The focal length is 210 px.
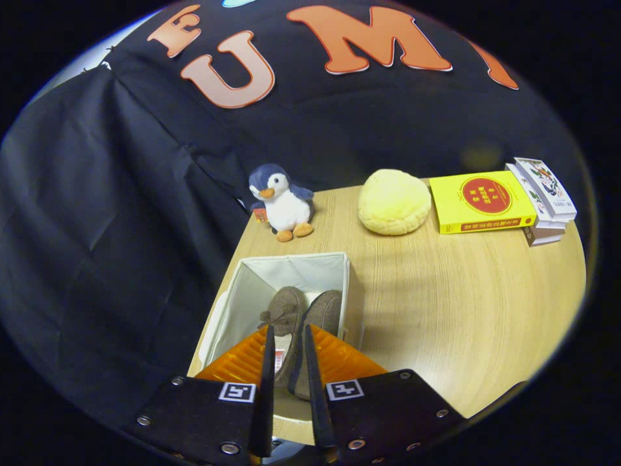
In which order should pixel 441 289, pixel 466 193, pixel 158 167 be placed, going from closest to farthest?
1. pixel 441 289
2. pixel 466 193
3. pixel 158 167

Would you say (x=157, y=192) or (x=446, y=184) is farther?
(x=157, y=192)

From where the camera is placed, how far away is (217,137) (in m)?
0.700

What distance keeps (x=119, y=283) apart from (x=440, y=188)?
3.394 feet

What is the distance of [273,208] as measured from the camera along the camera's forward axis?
1.749 feet

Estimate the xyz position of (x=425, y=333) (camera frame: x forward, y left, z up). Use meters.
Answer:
(0.299, -0.211, -0.199)

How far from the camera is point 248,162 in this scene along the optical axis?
2.606 ft

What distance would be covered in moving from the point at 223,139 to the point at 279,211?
477 millimetres

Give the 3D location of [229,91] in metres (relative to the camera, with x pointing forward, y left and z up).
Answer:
(0.506, 0.244, 0.536)

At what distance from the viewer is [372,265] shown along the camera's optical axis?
0.441 meters

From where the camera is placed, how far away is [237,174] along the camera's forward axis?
0.849 metres

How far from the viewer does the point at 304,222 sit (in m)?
0.557

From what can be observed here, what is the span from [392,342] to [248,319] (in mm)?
262

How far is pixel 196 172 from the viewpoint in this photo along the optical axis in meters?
0.774

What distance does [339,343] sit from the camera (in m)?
0.111

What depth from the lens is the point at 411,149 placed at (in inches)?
21.23

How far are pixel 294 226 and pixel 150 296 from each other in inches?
24.20

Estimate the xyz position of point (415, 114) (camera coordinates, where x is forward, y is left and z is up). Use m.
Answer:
(0.442, -0.297, 0.369)

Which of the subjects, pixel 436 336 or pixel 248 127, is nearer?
pixel 436 336

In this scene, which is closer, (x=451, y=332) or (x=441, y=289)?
(x=451, y=332)

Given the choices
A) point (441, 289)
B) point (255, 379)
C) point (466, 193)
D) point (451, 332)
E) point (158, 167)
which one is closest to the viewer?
point (255, 379)

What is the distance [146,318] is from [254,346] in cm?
77.2

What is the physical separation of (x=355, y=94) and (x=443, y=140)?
11.28 inches
